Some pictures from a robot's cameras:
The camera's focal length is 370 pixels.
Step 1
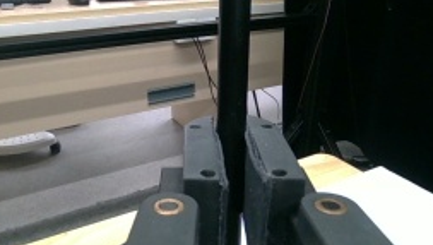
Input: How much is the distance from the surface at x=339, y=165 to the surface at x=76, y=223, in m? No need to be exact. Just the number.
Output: 1.1
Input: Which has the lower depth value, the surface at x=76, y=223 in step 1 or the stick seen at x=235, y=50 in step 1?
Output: stick seen at x=235, y=50 in step 1
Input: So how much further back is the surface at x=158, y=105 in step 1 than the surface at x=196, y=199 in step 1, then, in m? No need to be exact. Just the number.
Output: 1.5
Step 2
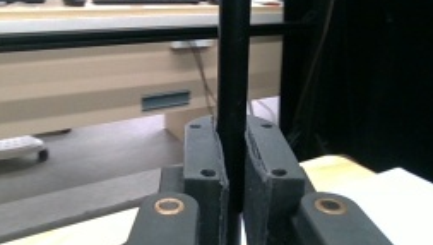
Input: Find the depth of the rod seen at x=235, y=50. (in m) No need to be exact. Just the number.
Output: 0.1
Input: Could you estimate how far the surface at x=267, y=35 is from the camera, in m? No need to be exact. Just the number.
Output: 1.2
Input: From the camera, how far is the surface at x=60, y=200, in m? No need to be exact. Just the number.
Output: 1.4
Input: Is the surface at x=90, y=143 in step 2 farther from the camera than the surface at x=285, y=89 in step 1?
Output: yep
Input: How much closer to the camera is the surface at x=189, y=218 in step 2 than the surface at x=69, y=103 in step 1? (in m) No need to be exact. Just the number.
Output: 1.3
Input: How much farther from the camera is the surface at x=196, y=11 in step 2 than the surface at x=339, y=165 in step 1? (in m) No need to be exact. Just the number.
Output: 0.8
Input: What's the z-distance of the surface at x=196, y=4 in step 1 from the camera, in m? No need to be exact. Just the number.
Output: 1.4
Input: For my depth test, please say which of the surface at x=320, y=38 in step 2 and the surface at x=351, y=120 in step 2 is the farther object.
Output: surface at x=351, y=120 in step 2
